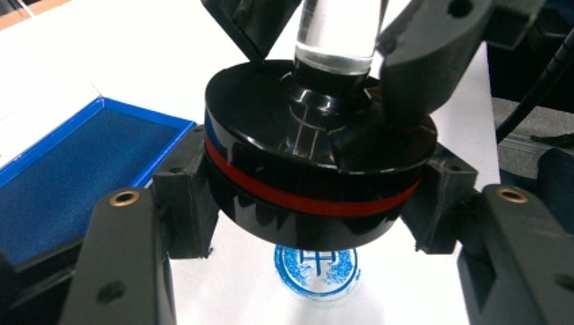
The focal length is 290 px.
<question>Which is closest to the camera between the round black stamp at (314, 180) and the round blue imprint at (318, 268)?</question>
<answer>The round black stamp.</answer>
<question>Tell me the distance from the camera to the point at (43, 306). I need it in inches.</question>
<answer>1.9in.</answer>
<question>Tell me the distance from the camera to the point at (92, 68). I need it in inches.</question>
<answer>10.7in.</answer>
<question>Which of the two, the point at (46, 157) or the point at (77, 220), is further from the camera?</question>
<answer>The point at (46, 157).</answer>
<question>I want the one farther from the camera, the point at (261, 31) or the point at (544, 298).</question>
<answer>The point at (261, 31).</answer>
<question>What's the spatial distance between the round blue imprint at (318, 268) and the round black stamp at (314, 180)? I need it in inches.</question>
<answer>4.3in.</answer>
